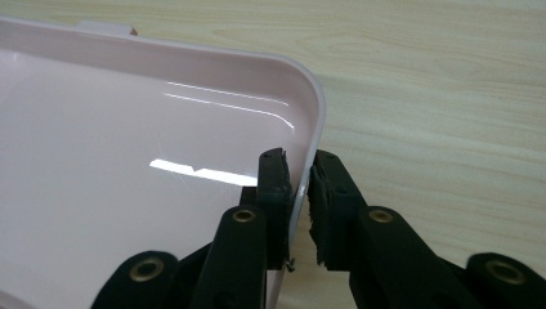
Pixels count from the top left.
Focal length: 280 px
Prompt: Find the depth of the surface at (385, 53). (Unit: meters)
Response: 0.204 meters or so.

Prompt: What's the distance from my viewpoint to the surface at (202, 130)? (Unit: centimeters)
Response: About 16.9 centimeters from the camera.

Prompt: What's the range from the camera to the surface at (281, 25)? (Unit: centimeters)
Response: Its depth is about 22.5 centimeters.

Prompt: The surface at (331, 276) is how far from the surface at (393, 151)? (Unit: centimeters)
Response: I get 9.2 centimeters.

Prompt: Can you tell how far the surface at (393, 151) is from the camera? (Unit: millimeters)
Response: 189 millimeters.

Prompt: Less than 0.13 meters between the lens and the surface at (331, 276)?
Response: No

